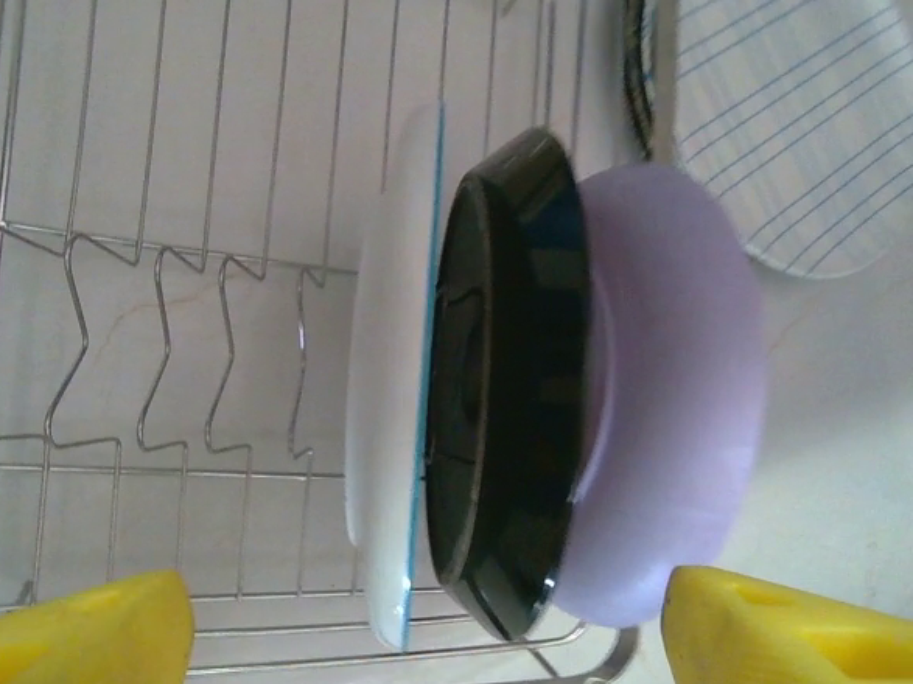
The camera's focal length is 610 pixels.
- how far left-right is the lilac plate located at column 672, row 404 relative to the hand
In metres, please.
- 0.077 metres right
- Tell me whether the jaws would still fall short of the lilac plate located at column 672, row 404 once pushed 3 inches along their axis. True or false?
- True
